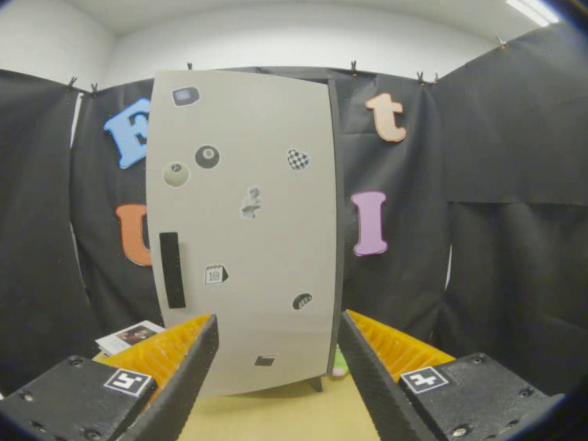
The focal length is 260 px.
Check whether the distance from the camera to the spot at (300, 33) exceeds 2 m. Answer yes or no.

no

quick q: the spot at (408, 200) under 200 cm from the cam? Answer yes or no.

yes

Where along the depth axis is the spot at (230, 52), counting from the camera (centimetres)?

~106.8 cm

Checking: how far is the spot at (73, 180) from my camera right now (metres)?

~0.883 m

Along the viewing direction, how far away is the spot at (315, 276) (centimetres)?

~52.5 cm

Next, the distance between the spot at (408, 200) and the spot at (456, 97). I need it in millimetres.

~699 mm

